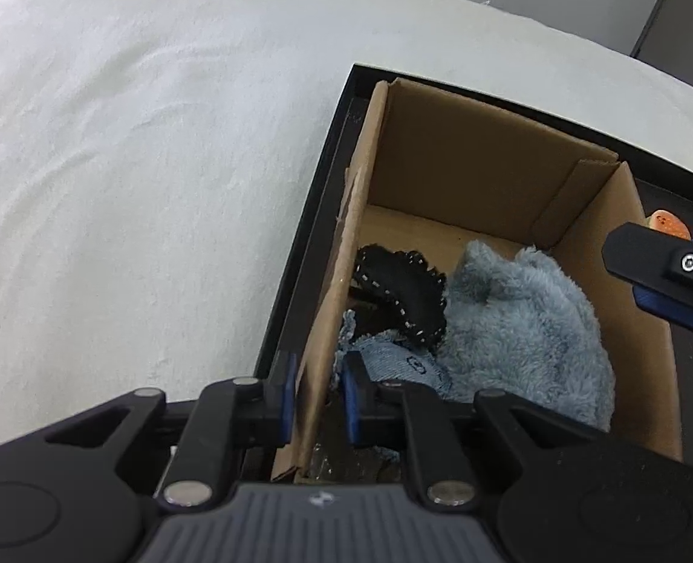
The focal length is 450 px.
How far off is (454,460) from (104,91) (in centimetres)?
40.4

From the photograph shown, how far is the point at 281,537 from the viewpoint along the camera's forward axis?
5.2 centimetres

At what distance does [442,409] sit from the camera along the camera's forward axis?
9.1cm

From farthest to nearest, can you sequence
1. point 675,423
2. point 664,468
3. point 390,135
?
point 390,135 > point 675,423 > point 664,468

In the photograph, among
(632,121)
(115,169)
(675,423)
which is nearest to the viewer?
(675,423)

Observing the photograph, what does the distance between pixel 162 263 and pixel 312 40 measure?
299 millimetres

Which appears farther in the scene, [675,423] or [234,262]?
[234,262]

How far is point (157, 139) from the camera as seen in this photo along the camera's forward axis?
12.08 inches

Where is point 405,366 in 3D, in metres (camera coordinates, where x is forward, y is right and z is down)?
(0.172, 0.023, 0.033)

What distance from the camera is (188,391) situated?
0.698ft

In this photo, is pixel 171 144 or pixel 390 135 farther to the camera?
pixel 171 144

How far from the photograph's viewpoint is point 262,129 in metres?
0.33

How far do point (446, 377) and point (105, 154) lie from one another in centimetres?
28.1

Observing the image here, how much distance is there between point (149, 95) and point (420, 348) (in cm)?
31.1

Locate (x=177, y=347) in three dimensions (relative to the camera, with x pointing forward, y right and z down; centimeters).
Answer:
(22.4, -8.8, 3.6)

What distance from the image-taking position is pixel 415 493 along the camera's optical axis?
64 millimetres

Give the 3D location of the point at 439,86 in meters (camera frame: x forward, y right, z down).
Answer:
(0.331, 0.076, -0.154)

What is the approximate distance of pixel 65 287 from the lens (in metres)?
0.23

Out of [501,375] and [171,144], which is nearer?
[501,375]

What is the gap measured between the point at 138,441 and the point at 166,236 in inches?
8.18

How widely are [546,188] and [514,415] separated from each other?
0.19m

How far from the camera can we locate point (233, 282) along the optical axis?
0.823 feet

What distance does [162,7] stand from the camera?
42.9 centimetres
